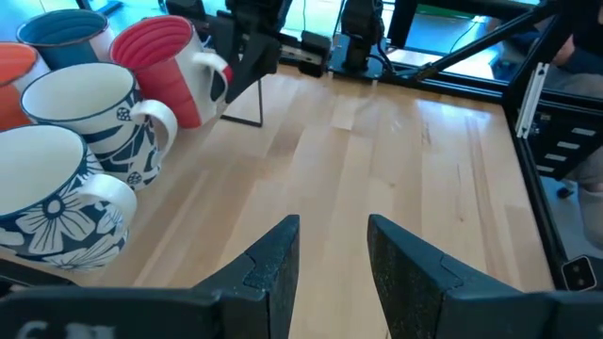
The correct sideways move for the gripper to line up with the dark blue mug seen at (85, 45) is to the left.
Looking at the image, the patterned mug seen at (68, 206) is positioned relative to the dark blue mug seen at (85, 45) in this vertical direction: down.
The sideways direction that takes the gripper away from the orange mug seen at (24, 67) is right.
